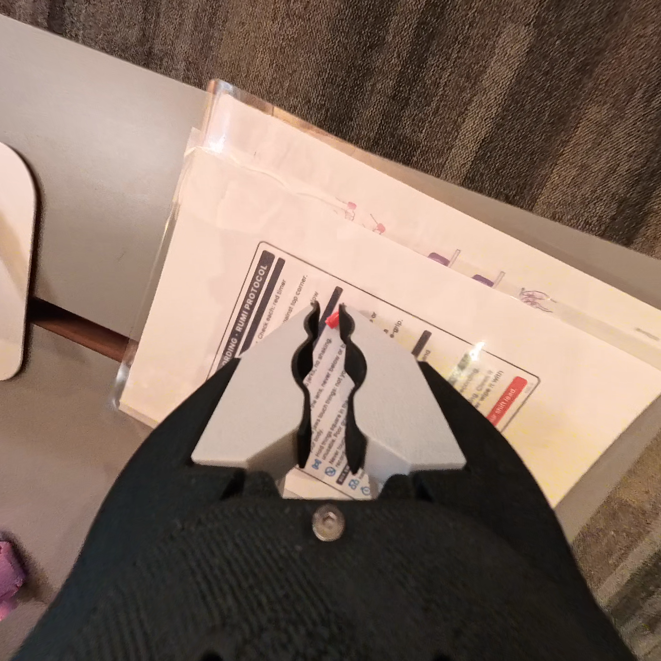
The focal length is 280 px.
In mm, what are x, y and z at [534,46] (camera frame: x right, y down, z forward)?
(472, -659, 643)

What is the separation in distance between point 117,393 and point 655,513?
1356 millimetres

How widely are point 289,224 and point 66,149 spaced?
0.484 feet

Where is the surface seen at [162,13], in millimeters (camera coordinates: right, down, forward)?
(-452, -852, 746)

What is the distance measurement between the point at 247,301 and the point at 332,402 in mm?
83

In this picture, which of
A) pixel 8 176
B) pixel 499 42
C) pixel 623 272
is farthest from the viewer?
pixel 499 42

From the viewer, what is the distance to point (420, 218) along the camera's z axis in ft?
0.485

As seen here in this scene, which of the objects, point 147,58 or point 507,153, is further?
point 147,58

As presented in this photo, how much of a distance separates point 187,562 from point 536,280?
17.7 cm

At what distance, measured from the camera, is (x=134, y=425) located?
0.672 ft

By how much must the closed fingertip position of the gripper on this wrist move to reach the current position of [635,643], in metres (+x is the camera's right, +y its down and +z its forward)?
(0.997, 1.037, 0.753)

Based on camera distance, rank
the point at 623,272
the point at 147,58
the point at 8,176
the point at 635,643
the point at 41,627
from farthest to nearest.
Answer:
the point at 635,643, the point at 147,58, the point at 8,176, the point at 623,272, the point at 41,627

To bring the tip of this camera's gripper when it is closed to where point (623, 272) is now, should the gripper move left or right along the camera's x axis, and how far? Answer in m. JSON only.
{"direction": "right", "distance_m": 0.147}

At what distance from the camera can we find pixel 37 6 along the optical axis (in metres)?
0.784

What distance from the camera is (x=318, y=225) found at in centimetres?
15.6

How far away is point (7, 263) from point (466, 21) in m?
0.986

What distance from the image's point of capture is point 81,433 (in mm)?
214

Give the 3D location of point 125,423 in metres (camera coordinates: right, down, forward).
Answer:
(-0.152, 0.069, 0.206)

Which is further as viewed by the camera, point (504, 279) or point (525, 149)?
point (525, 149)

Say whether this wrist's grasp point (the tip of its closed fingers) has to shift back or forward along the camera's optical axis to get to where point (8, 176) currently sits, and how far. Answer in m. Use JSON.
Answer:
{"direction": "forward", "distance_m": 0.022}

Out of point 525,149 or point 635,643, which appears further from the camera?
point 635,643

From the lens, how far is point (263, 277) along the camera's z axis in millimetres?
167

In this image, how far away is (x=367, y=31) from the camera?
687 mm

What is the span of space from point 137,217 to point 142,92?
6.8 centimetres

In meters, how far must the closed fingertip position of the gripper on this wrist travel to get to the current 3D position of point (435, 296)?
0.059

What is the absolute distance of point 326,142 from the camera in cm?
14.8

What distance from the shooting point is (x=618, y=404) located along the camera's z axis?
15.0 cm
